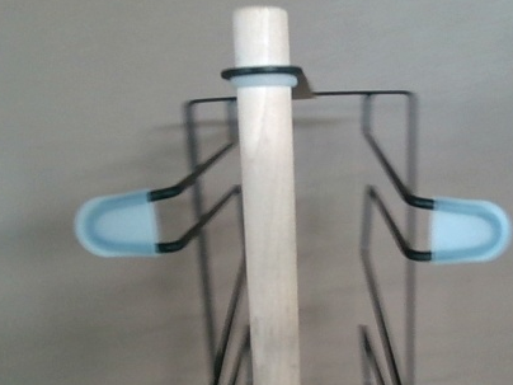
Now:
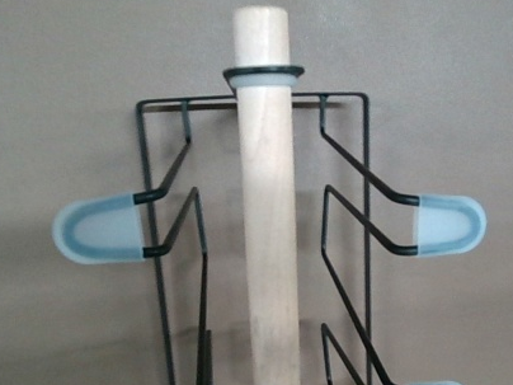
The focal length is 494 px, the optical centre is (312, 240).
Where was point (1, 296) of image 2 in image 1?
[315, 306]
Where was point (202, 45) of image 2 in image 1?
[458, 107]
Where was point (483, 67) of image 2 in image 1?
out of view
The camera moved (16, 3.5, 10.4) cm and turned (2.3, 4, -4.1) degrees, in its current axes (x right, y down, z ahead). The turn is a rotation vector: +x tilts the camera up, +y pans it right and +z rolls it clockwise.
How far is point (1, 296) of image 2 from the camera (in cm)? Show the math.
Match in image 1: (315, 306)
Lens distortion: small
Corrected for the turn = (315, 306) rotated by (-2.3, -4, 4.1) degrees = (275, 325)
Parallax in x = 275 - 1 = 274 px
Pixels from centre = 275 - 312 = -37 px
Depth = (focal length · move right - pixels from centre · move ahead) / parallax = (494 · 16 - (-37) · 10.4) / 274 = (7904 - (-384.8)) / 274 = 8288.8 / 274 = 30.3 cm
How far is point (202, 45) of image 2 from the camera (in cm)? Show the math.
Match in image 1: (458, 107)
Lens distortion: small
Corrected for the turn = (458, 107) rotated by (-2.3, -4, 4.1) degrees = (428, 139)
Parallax in x = 428 - 202 = 226 px
Pixels from centre = 428 - 312 = 116 px
Depth = (focal length · move right - pixels from centre · move ahead) / parallax = (494 · 16 - 116 · 10.4) / 226 = (7904 - 1206.4) / 226 = 6697.6 / 226 = 29.6 cm
